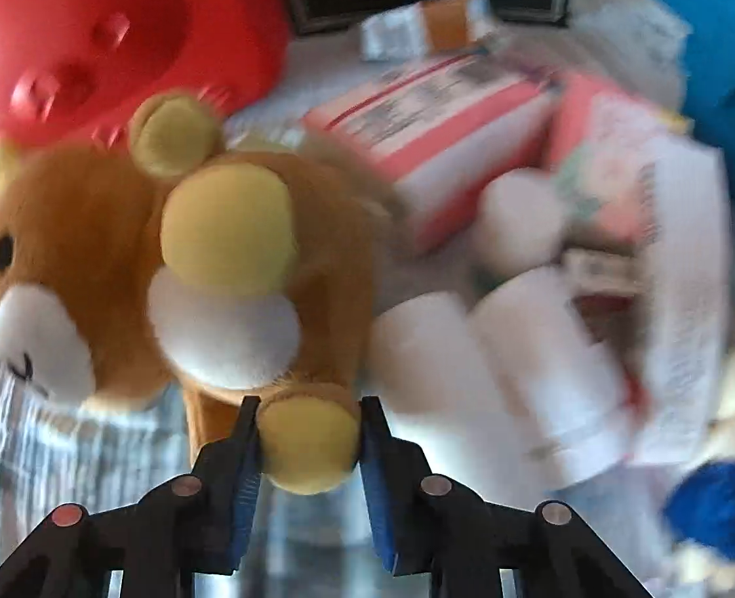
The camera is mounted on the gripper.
How far from the point at [334, 524] is the point at [237, 21]? I need it in cm. Use a full sentence.
The point at [334, 524] lies at a distance from the point at [237, 21] of about 26.3cm.
Estimate the camera's range to the point at [334, 524]. I need it in cm. Use a full sentence.
The camera depth at the point at [334, 524] is 13.4cm.
how far away is the point at [471, 528] from the camera in this shot
I need it in cm. Use a full sentence.
Seen from the camera, the point at [471, 528] lies at a depth of 6.5cm.
Looking at this photo, is the point at [473, 134] farther from the camera than the point at [117, 130]?
no
Along the viewing direction, how far away is the point at [237, 21]? I need it in cm. Use a full sentence.
Seen from the camera, the point at [237, 21] lies at a depth of 19.2cm.
Tell me the distance from the viewpoint to the point at [58, 358]. I need it in cm. Use a full sentence.
Relative to the camera, the point at [58, 358] sits at a depth of 9.3cm.
